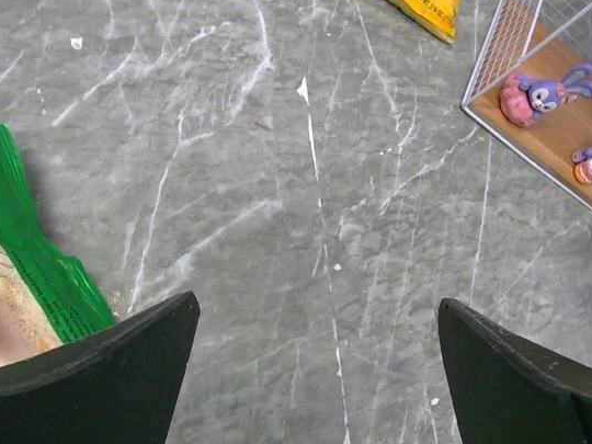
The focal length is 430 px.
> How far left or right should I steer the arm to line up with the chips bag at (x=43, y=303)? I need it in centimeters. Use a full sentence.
Centering the tool tip on the chips bag at (x=43, y=303) calls for a sideways translation of 13.6 centimeters left.
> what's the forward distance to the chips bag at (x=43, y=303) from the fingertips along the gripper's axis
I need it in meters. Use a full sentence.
The remaining forward travel before the fingers are even with the chips bag at (x=43, y=303) is 0.030 meters.
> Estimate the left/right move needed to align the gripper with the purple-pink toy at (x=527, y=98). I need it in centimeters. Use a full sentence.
Compared with the fingertips, the purple-pink toy at (x=527, y=98) sits off to the side by 20.3 centimeters right.
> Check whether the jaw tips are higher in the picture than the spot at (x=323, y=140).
No.
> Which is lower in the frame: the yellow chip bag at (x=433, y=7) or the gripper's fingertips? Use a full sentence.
The gripper's fingertips are lower in the frame.
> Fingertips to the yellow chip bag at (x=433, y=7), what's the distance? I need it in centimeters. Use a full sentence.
Right now, the yellow chip bag at (x=433, y=7) is 41.9 centimeters from the gripper tips.
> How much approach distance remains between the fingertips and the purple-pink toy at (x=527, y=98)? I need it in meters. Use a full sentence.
Projected onto the approach axis, the distance from the fingertips to the purple-pink toy at (x=527, y=98) comes to 0.324 meters.
